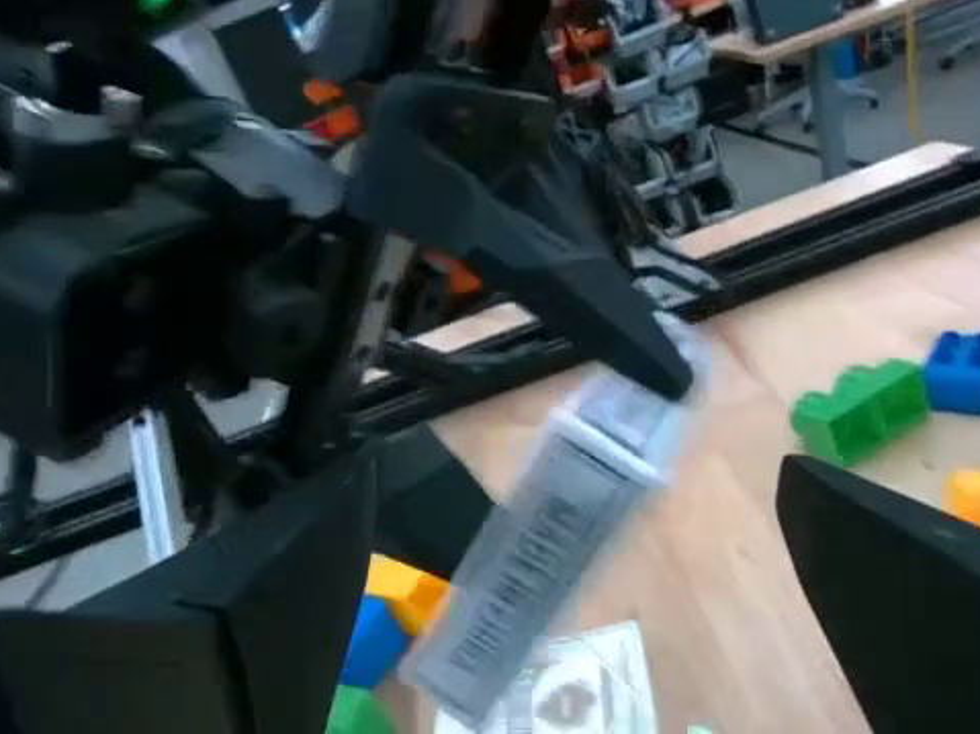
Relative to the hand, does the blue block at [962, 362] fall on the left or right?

right

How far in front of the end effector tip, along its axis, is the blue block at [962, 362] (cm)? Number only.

23.2

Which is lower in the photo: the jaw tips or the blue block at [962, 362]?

the jaw tips

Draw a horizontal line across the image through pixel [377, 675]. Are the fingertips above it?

yes

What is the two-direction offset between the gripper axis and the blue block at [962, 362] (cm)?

right: 22.5 / down: 6.4

